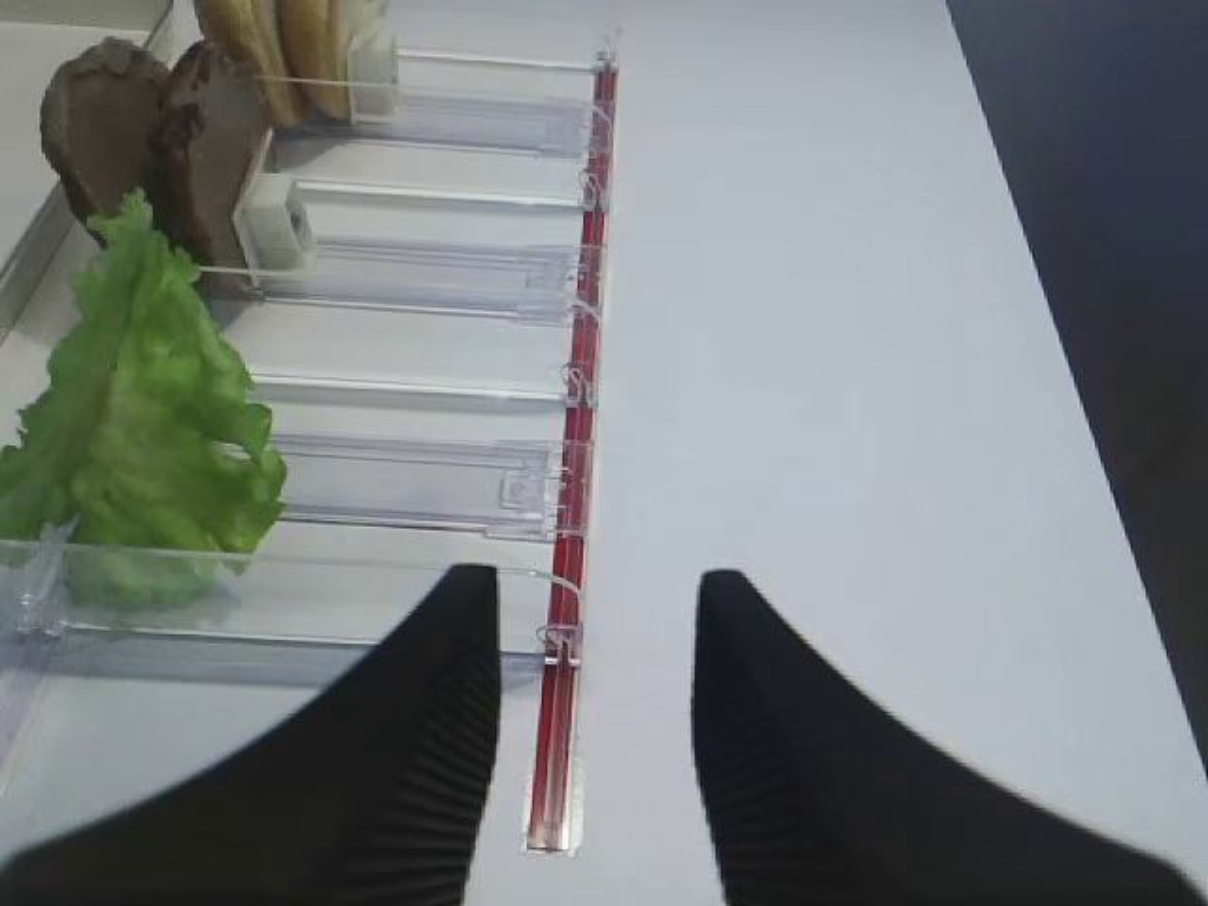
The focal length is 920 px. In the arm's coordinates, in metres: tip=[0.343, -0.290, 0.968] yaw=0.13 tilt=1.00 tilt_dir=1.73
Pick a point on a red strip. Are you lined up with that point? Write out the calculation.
Red strip: at (570, 491)
Spot straight below the gripper: (627, 869)
Offset right in the picture ≈ -0.020 m
Offset up in the picture ≈ 0.127 m
Picture right, in the arm's axes = (cos(yaw), sin(yaw)) = (cos(0.13), sin(0.13)) = (0.992, 0.130)
Picture up, in the arm's axes = (-sin(yaw), cos(yaw)) = (-0.130, 0.992)
Move = offset right · picture right + offset up · picture up = -0.020 · (0.992, 0.130) + 0.127 · (-0.130, 0.992) = (-0.036, 0.123) m
Target = tip + move = (0.343, -0.290) + (-0.036, 0.123) = (0.307, -0.167) m
Distance to move = √((-0.036)² + 0.123²) = 0.128 m
Lined up (within 0.02 m)? 0.128 ≥ 0.02, so no
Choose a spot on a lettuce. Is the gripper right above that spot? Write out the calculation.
Lettuce: at (142, 435)
Spot straight below the gripper: (627, 869)
Offset right in the picture ≈ -0.141 m
Offset up in the picture ≈ 0.105 m
Picture right, in the arm's axes = (cos(yaw), sin(yaw)) = (cos(0.13), sin(0.13)) = (0.992, 0.130)
Picture up, in the arm's axes = (-sin(yaw), cos(yaw)) = (-0.130, 0.992)
Move = offset right · picture right + offset up · picture up = -0.141 · (0.992, 0.130) + 0.105 · (-0.130, 0.992) = (-0.154, 0.086) m
Target = tip + move = (0.343, -0.290) + (-0.154, 0.086) = (0.189, -0.204) m
Distance to move = √((-0.154)² + 0.086²) = 0.176 m
Lined up (within 0.02 m)? 0.176 ≥ 0.02, so no
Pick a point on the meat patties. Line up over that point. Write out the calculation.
Meat patties: at (161, 133)
Spot straight below the gripper: (627, 869)
Offset right in the picture ≈ -0.156 m
Offset up in the picture ≈ 0.213 m
Picture right, in the arm's axes = (cos(yaw), sin(yaw)) = (cos(0.13), sin(0.13)) = (0.992, 0.130)
Picture up, in the arm's axes = (-sin(yaw), cos(yaw)) = (-0.130, 0.992)
Move = offset right · picture right + offset up · picture up = -0.156 · (0.992, 0.130) + 0.213 · (-0.130, 0.992) = (-0.182, 0.191) m
Target = tip + move = (0.343, -0.290) + (-0.182, 0.191) = (0.161, -0.099) m
Distance to move = √((-0.182)² + 0.191²) = 0.264 m
Already lined up (within 0.02 m)? 0.264 ≥ 0.02, so no
